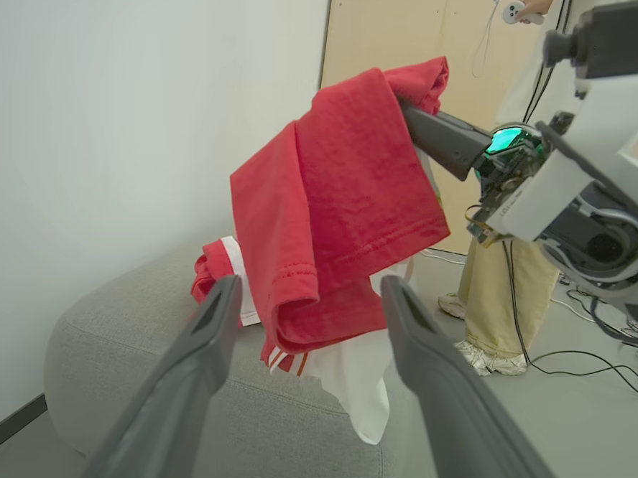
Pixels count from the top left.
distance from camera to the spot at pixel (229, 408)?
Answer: It's roughly 44.5 cm from the lens.
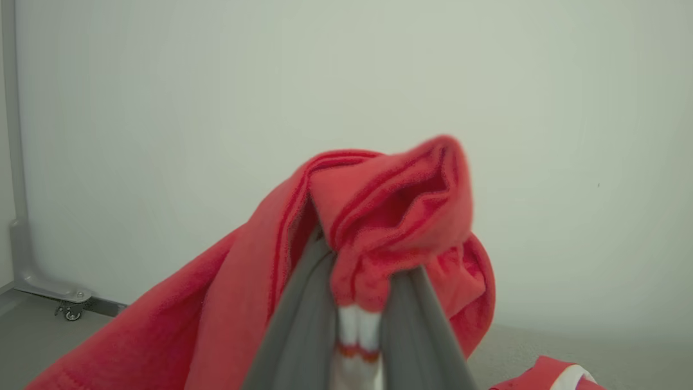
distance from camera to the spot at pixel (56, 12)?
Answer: It's roughly 72.0 cm from the lens.
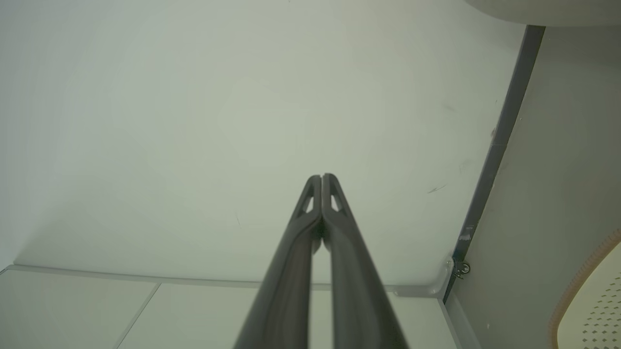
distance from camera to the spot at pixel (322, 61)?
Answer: It's roughly 61.0 cm from the lens.
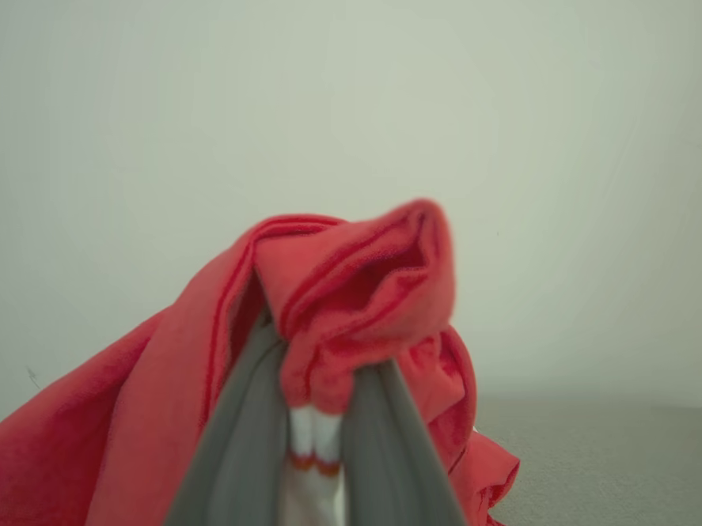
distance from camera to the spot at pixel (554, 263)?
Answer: It's roughly 86.7 cm from the lens.
